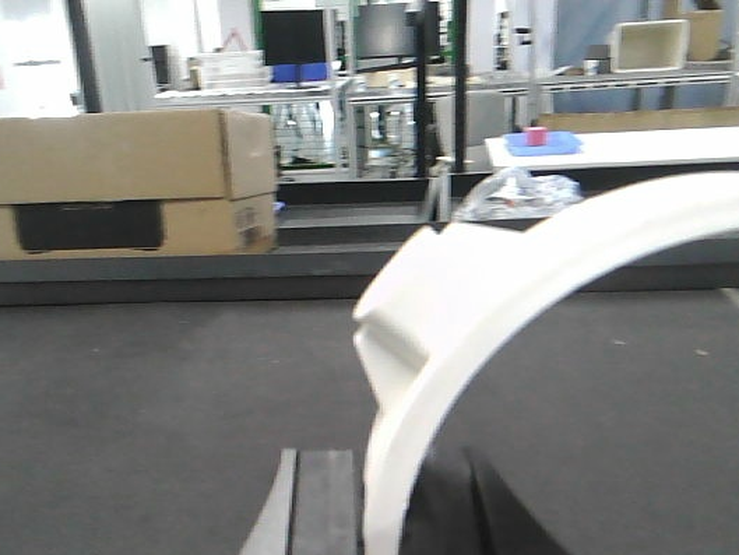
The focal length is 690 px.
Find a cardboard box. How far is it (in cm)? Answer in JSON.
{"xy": [217, 224], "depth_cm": 105.5}
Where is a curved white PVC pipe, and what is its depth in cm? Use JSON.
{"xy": [461, 287], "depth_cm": 9.0}
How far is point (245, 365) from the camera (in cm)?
87.2
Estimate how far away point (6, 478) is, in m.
0.682
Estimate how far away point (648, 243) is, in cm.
8.3
